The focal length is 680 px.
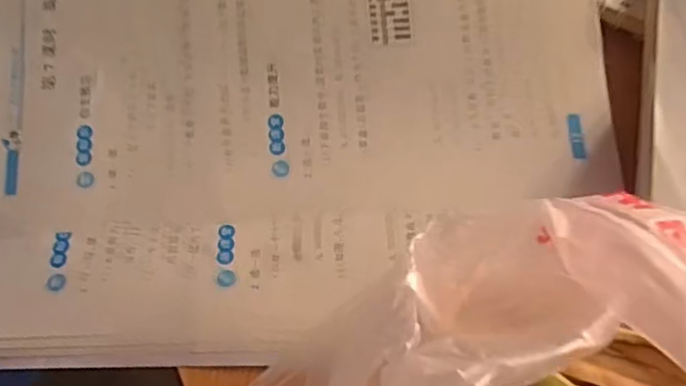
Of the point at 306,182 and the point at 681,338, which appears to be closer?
the point at 681,338

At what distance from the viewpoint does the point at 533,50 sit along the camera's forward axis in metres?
0.325

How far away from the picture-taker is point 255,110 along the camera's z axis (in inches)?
12.39

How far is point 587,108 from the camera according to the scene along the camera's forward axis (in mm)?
321

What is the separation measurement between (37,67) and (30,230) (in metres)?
0.079

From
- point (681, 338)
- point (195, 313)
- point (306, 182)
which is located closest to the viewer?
point (681, 338)

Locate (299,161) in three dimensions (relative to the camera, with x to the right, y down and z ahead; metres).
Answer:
(-0.021, -0.015, 0.310)

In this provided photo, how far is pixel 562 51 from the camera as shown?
1.065ft

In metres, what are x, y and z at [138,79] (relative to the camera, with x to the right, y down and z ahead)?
(-0.098, -0.054, 0.314)

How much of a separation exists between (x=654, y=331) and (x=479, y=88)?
0.527ft

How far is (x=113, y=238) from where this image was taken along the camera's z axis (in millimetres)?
292

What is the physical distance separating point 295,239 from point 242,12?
114mm

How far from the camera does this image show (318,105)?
0.313 meters

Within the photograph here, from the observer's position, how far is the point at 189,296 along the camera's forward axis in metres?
0.282

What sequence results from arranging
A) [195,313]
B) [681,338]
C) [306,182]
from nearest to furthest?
[681,338]
[195,313]
[306,182]

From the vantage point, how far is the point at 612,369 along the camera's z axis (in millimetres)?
252

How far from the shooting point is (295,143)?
1.023 ft

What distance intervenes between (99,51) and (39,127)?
0.151 feet

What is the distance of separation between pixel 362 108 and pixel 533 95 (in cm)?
8.0

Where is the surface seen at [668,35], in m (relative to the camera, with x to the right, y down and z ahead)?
(0.156, -0.076, 0.336)

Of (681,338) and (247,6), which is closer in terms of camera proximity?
(681,338)

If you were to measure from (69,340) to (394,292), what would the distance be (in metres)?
0.143

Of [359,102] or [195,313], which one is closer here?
[195,313]
